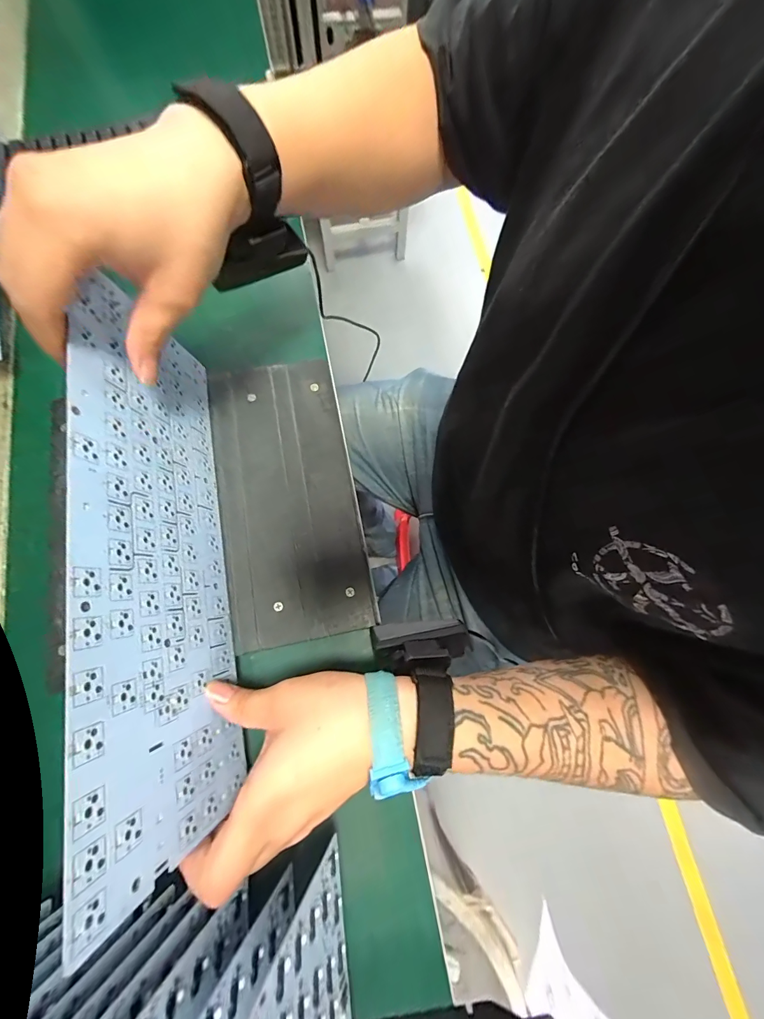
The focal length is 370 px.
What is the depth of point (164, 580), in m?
0.23
